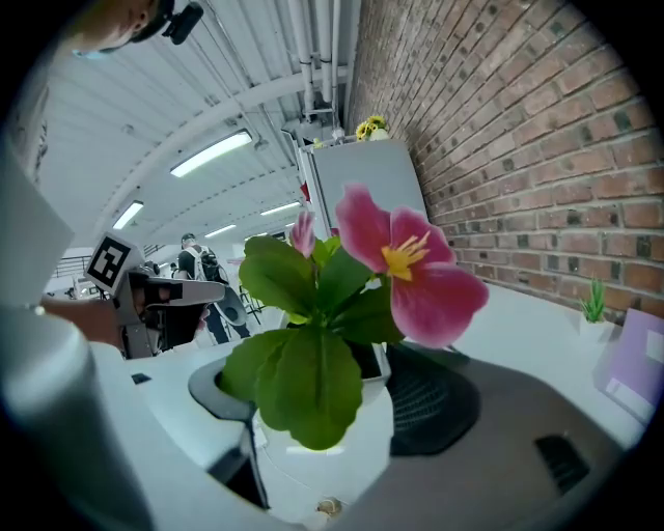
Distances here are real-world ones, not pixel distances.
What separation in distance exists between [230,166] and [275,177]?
1122mm

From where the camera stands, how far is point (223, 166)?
2273 mm

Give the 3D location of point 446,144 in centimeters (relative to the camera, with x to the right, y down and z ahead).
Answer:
(48.7, -50.3, 48.5)

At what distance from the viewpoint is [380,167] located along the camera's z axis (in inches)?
26.95

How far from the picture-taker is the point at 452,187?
552 mm

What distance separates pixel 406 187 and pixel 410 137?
1.120 feet

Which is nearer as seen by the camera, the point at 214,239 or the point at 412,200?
the point at 412,200

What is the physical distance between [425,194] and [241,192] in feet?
13.381

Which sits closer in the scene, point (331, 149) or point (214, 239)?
point (331, 149)

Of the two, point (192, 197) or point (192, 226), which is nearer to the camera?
point (192, 197)

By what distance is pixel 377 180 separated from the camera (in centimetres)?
69.1

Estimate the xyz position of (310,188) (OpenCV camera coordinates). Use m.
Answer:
(-0.100, -0.342, 0.680)

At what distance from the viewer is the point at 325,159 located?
0.677 metres

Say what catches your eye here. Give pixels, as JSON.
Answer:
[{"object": "big pink bloom", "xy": [407, 273]}, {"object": "pot", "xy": [370, 362]}]

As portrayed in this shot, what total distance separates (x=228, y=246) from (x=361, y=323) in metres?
5.959

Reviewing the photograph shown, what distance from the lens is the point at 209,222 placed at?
13.705ft

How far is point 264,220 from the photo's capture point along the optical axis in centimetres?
462.8

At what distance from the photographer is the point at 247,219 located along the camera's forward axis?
4530 millimetres
